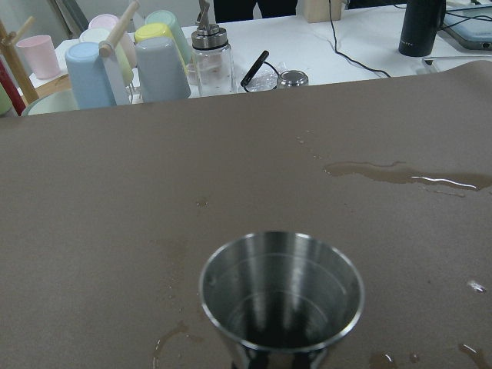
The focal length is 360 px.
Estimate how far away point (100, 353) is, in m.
0.229
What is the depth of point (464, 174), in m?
0.331
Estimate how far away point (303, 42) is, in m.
0.897
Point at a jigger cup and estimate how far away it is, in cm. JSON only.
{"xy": [282, 294], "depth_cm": 20.0}
